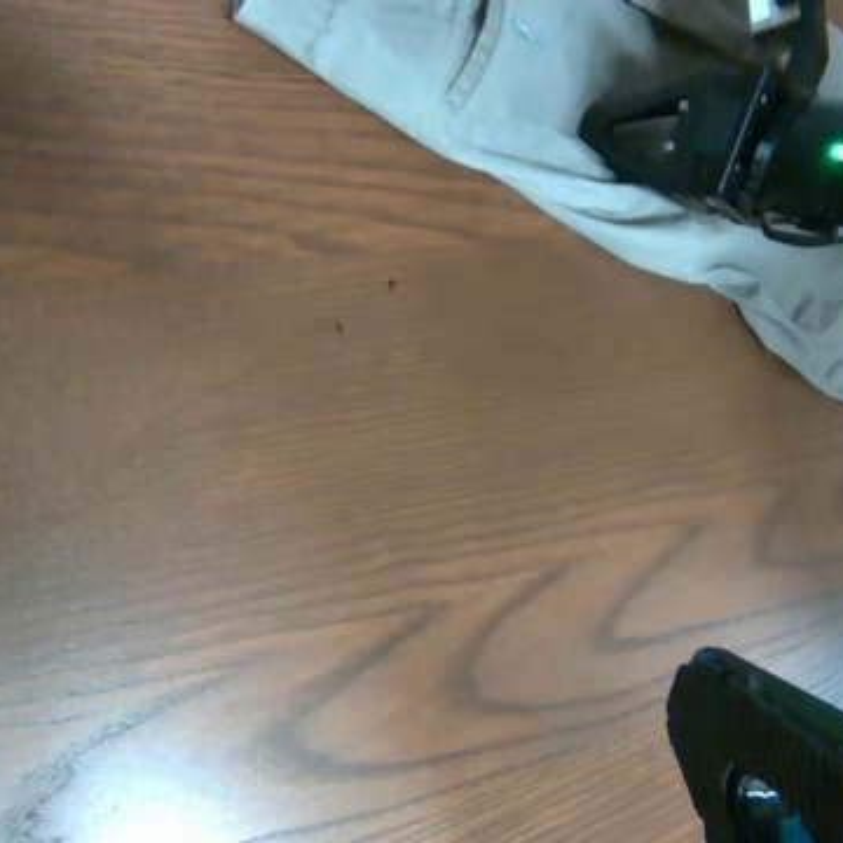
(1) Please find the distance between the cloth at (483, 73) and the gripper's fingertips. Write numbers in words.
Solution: Thirty-nine centimetres.
